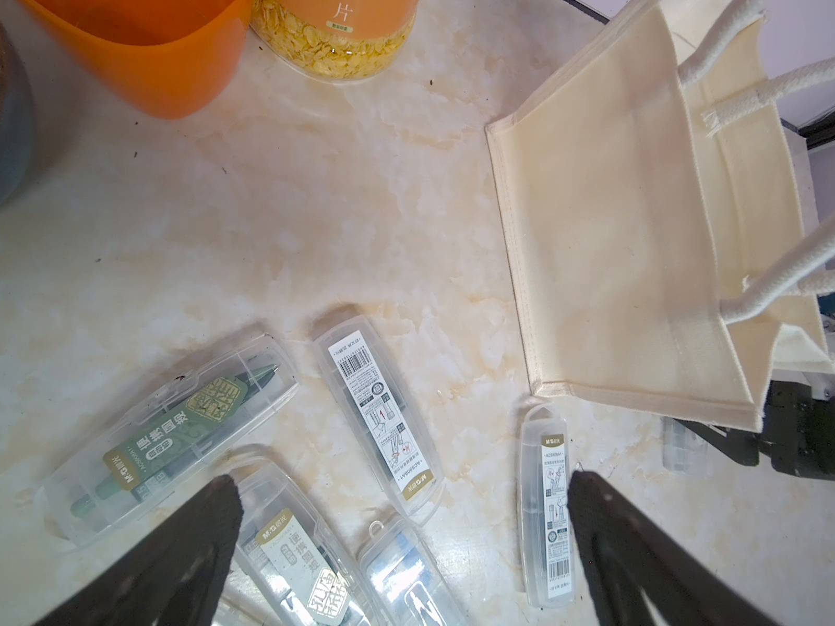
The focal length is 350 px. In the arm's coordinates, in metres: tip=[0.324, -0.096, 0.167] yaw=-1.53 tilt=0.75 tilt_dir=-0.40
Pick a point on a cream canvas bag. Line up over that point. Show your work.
Cream canvas bag: pixel (617, 243)
Going straight down, the gripper lands at: (315, 425)
Error right in the picture ~ 0.173 m
Error up in the picture ~ 0.108 m
Picture right, in the arm's axes = (cos(yaw), sin(yaw)) = (cos(-1.53), sin(-1.53)) = (0.041, -0.999)
Picture up, in the arm's axes = (-sin(yaw), cos(yaw)) = (0.999, 0.041)
Move = error right * picture right + error up * picture up = 0.173 * (0.041, -0.999) + 0.108 * (0.999, 0.041) = (0.115, -0.168) m
Goal = tip + move = (0.324, -0.096) + (0.115, -0.168) = (0.439, -0.264) m
Distance to move = sqrt(0.115**2 + (-0.168)**2) = 0.204 m
Lined up before moving (within 0.02 m)? 0.204 >= 0.02, so no
